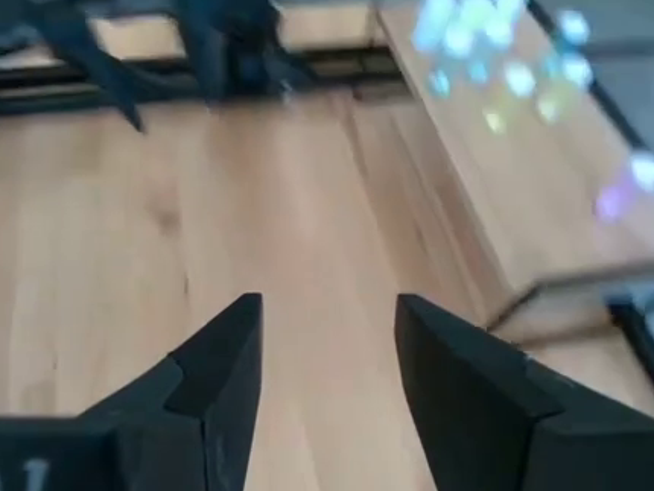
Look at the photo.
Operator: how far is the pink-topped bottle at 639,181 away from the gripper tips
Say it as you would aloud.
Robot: Forty-three centimetres.
